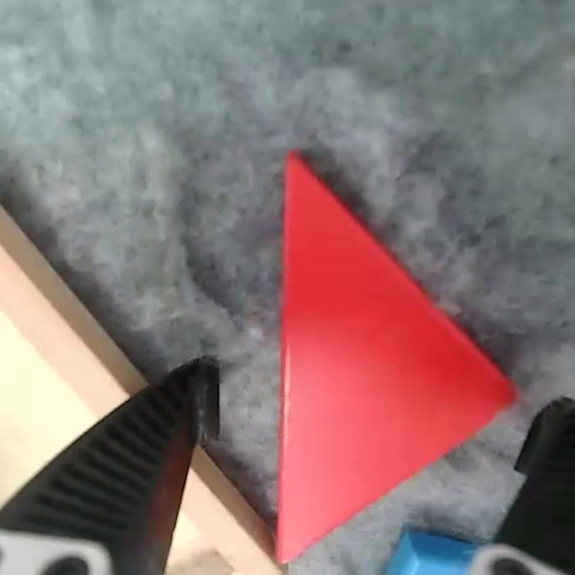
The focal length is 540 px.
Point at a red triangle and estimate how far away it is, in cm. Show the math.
Pixel: (364, 373)
Edges: (281, 357), (492, 361)
Apparent span = √((492 - 281)² + (361 - 357)²) = 211 px
Physical span ≈ 4.2 cm
Depth = focal length · physical span / apparent span = 540 · 4.2 / 211 = 10.7 cm
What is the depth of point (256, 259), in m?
0.11
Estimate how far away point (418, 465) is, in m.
0.12
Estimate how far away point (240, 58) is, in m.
0.09
